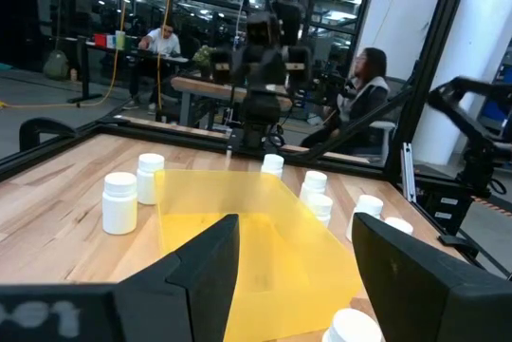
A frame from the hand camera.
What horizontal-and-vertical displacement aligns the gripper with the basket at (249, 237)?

Needs 4 cm left and 18 cm down to point at the basket at (249, 237).

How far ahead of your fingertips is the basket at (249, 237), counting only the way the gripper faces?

Something like 28 cm.

